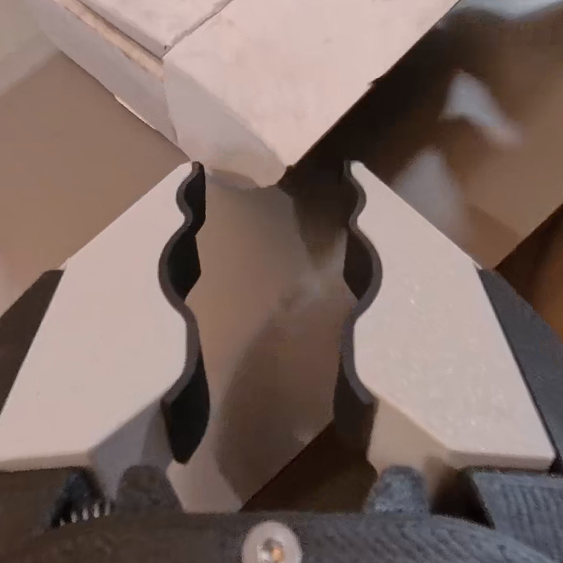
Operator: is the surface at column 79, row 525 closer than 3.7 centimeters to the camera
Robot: No
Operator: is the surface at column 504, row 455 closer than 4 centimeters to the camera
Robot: No
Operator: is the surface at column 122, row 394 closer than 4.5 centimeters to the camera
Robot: No
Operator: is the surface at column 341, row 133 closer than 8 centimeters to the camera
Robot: No
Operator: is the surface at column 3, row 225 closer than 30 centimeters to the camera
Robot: Yes
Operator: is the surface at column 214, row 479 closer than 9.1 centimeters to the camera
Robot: No
